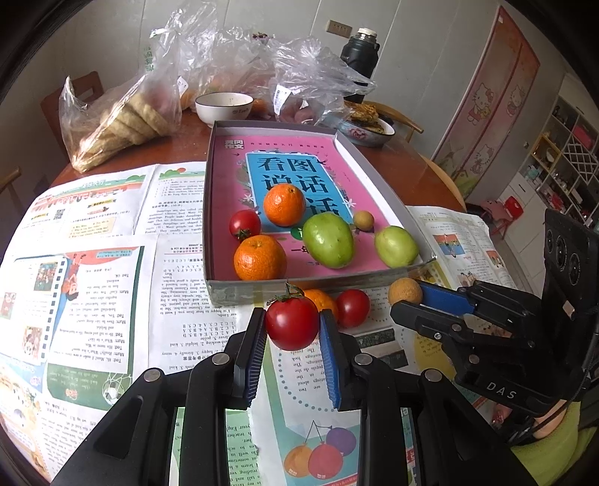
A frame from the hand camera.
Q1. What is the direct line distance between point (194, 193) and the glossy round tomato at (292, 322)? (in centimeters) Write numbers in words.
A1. twenty-two centimetres

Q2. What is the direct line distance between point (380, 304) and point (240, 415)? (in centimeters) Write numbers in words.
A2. sixteen centimetres

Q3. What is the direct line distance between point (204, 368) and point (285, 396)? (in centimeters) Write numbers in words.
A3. ten centimetres

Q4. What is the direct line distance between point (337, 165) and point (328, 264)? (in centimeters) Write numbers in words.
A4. twenty-two centimetres

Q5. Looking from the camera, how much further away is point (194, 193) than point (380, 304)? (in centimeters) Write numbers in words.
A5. four centimetres

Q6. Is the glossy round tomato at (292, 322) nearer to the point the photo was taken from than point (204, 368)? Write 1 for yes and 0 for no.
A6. 0

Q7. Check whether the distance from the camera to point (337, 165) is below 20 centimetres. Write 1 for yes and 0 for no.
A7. 0

